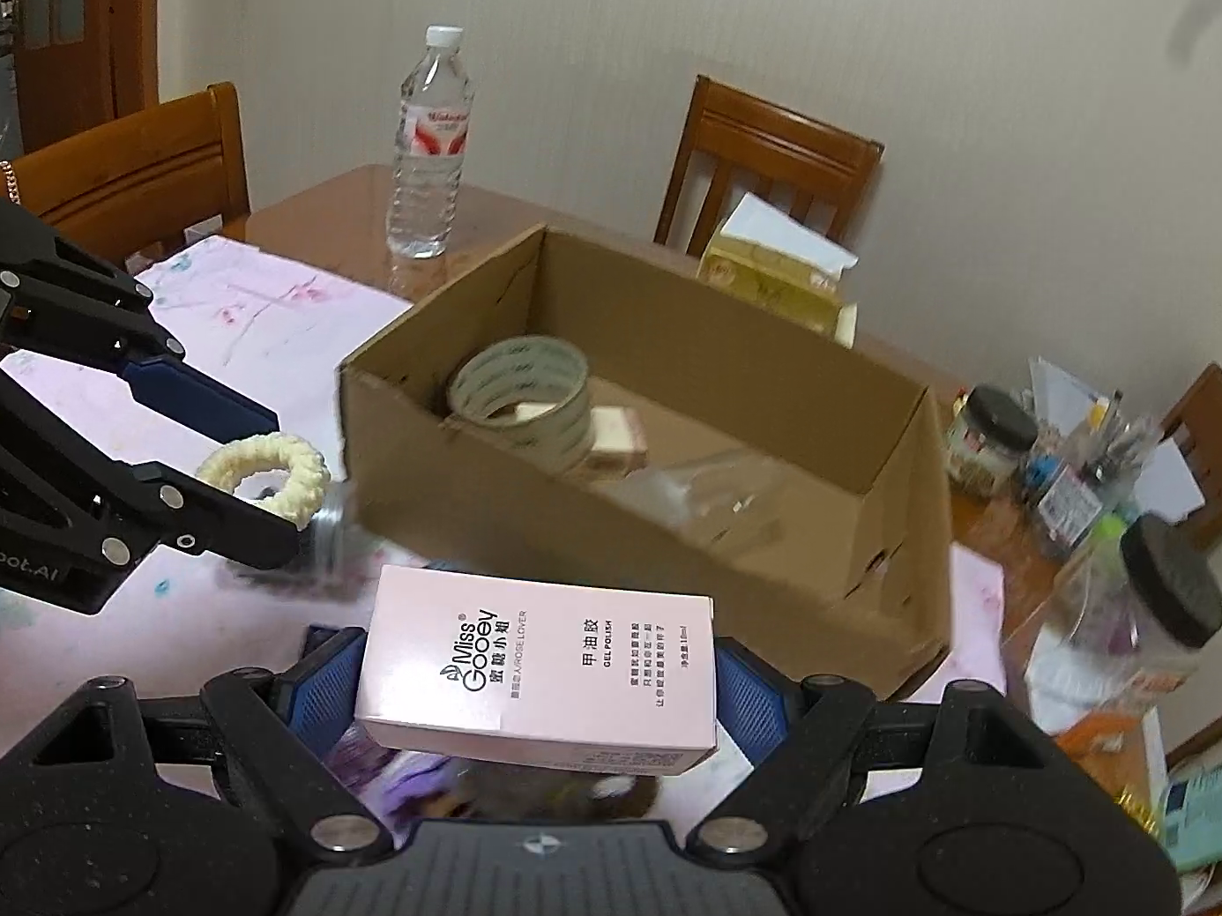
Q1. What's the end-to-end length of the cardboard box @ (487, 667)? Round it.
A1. 3 inches

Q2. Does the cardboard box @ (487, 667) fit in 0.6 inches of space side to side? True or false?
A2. false

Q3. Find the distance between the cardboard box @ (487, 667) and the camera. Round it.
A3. 5 inches

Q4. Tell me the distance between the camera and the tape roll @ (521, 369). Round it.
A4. 16 inches

